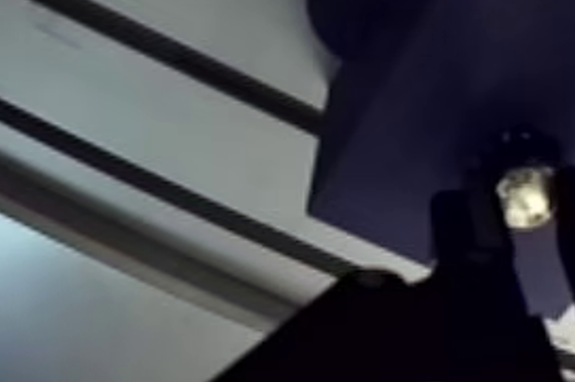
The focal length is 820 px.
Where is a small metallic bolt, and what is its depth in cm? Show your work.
Location: (525, 186)
Opposite edges: (524, 167), (524, 228)
Apparent size = 228 − 167 = 61 px
Physical size ≈ 1.4 cm
Depth = focal length × physical size ÷ apparent size = 820 × 1.4 ÷ 61 = 18.8 cm
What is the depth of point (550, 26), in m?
0.169
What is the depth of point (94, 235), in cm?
27.9
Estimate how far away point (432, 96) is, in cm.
17.6
